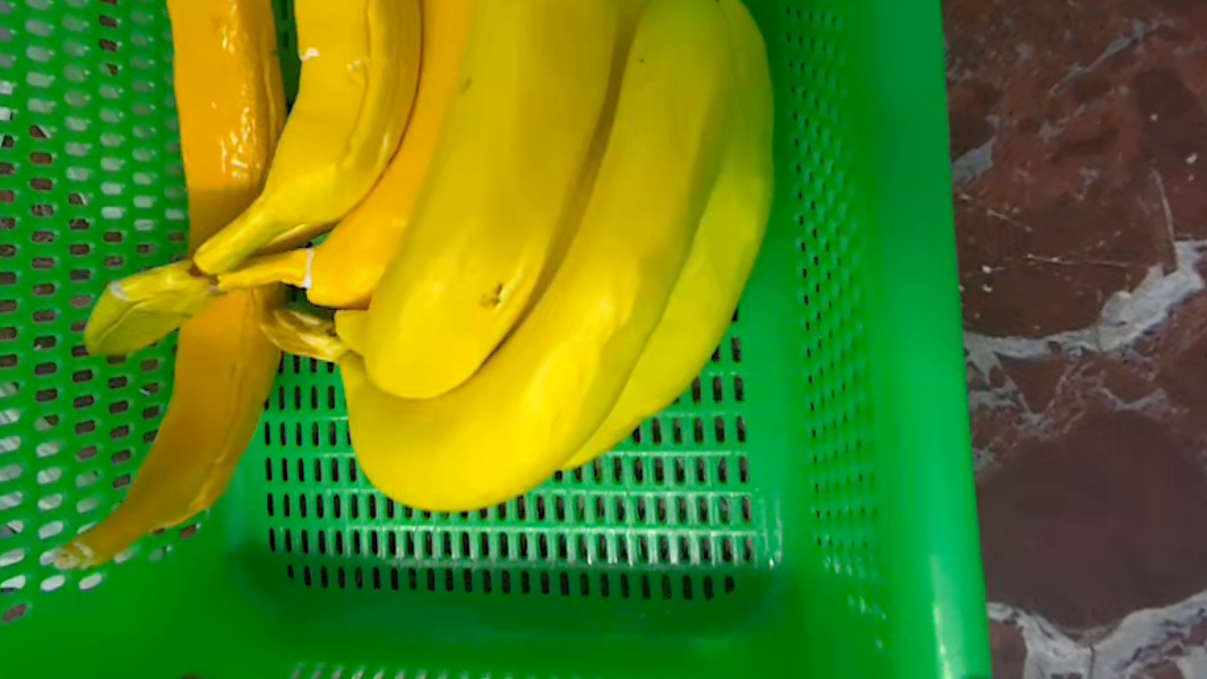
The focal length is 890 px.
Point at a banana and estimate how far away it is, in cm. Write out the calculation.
Pixel: (465, 448)
Opposite edges: (386, 494), (736, 82)
Size in the image = √((736 − 386)² + (494 − 82)²) = 541 px
Physical size ≈ 12.9 cm
Distance from the camera = focal length × physical size ÷ size in the image = 890 × 12.9 ÷ 541 = 21.2 cm
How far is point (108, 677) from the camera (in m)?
0.261
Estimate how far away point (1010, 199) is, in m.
0.266
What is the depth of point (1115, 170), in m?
0.260
